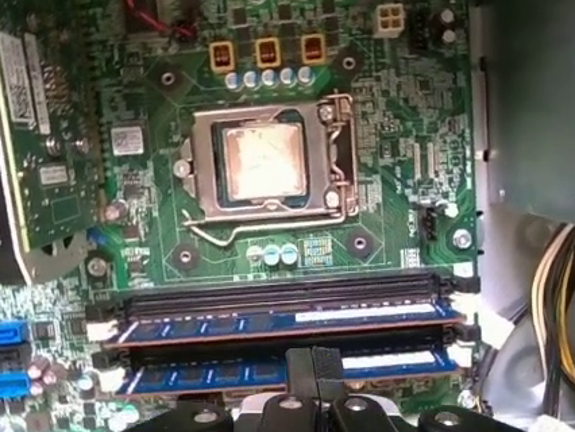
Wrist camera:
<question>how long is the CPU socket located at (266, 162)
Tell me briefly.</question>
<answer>around 7.4 centimeters</answer>
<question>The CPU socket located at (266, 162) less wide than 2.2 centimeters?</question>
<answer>no</answer>
